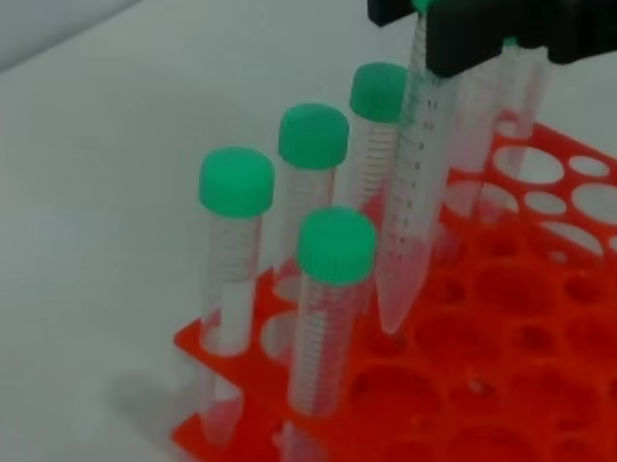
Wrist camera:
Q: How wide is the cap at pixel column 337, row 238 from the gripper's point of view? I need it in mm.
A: around 20 mm
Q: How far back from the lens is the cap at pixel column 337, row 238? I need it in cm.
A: around 28 cm
